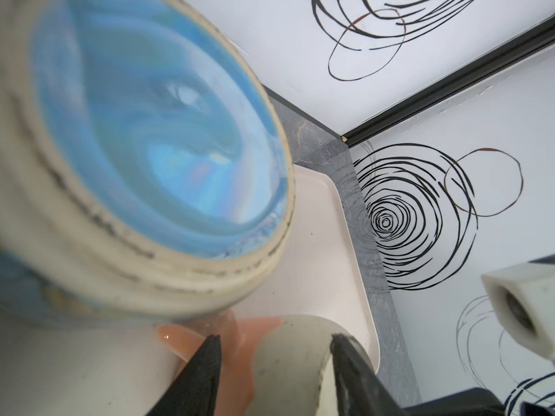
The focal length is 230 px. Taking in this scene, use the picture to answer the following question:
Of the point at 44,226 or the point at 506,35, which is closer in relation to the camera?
the point at 44,226

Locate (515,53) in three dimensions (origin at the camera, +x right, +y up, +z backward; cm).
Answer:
(42.0, 25.4, -41.4)

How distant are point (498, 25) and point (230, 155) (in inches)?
21.74

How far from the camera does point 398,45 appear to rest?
1.219ft

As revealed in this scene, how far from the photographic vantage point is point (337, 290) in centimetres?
31.5

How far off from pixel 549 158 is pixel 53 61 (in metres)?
0.618

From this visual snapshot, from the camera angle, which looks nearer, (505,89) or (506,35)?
(506,35)

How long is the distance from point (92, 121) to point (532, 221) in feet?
1.977

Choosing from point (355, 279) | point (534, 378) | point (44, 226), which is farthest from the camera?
point (534, 378)

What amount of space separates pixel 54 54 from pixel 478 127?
613 mm

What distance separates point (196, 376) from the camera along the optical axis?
6.8cm

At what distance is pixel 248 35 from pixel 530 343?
0.356 m

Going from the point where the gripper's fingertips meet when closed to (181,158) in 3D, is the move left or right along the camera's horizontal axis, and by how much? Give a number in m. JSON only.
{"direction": "left", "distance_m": 0.020}

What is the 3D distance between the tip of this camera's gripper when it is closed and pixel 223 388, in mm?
34

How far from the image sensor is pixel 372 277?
16.96 inches

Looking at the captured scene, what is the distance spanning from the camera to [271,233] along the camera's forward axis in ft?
0.217

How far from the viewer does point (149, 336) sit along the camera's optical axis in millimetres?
135

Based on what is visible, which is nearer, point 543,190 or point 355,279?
point 355,279

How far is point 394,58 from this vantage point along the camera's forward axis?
392mm

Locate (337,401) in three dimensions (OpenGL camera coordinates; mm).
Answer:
(22, -67, -85)

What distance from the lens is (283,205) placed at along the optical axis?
0.246 feet

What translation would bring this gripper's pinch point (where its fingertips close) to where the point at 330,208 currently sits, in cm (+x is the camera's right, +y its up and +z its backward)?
(8.4, 5.2, -27.4)

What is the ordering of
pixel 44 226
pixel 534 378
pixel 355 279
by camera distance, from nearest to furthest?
pixel 44 226 → pixel 355 279 → pixel 534 378

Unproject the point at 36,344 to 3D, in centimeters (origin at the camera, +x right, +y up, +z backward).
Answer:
(-10.6, -5.6, -10.1)

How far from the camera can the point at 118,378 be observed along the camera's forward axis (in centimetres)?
11.9

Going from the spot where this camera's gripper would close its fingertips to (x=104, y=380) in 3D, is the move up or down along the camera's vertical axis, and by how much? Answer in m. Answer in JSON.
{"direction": "down", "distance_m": 0.028}

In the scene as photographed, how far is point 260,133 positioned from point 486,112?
0.574 m
